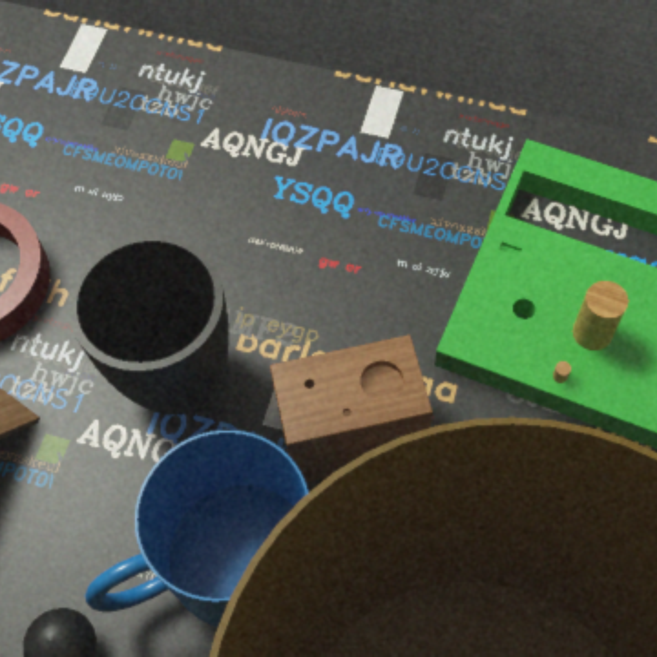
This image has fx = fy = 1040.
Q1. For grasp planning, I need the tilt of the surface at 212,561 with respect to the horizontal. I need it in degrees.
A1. roughly 0°

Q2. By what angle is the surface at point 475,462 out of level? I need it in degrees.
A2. roughly 89°

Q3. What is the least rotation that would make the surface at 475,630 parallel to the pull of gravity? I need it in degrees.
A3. roughly 90°

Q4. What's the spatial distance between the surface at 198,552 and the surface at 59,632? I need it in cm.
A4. roughly 9.2 centimeters

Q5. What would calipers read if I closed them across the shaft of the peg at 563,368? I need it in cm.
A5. roughly 0.9 centimeters

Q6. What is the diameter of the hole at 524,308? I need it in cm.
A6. roughly 1.5 centimeters

